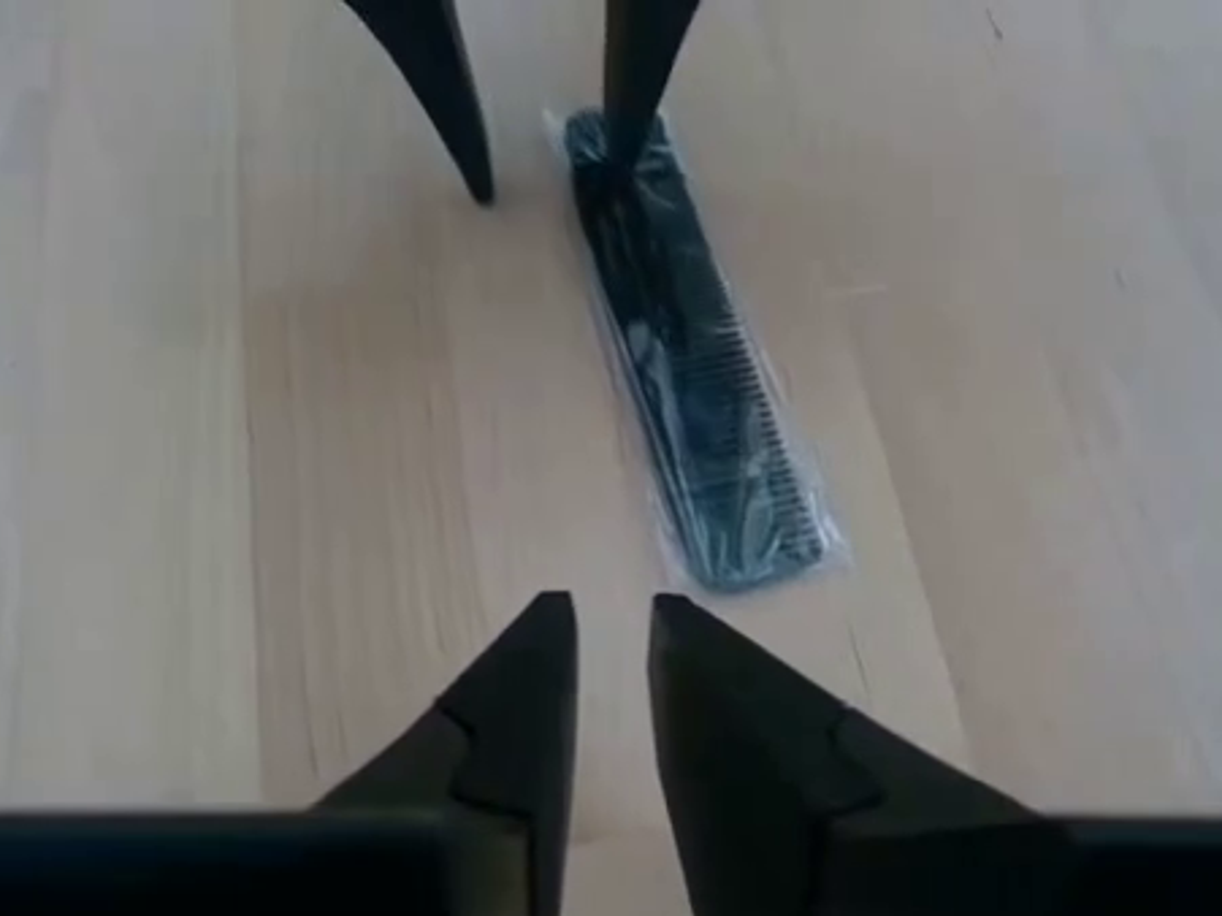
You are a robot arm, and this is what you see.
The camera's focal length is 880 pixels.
will need to grip the black comb at pixel (749, 524), how wide is it
=> About 3.2 centimetres
What distance is the black comb at pixel (749, 524) from the camera at?
=> About 19.0 centimetres
